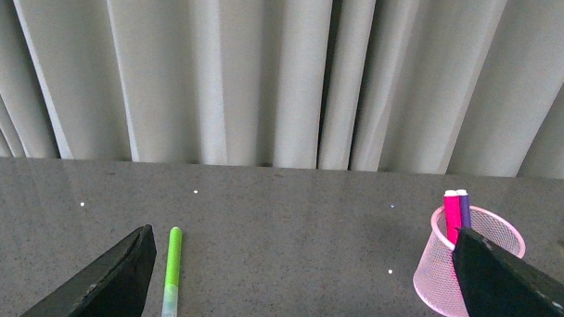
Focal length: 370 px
The in-plane displacement between the gripper axis and the lime-green marker at [173, 262] amounts to 12.1 cm to the left and 25.5 cm down.
The pink pen at [451, 197] lies ahead of the gripper tips, along the gripper axis, by 24.7 cm.
The distance between the camera and the lime-green marker at [173, 262] comes out to 44.3 cm.
The side-to-side move that centers the gripper on the pink pen at [451, 197] is 18.9 cm to the right.
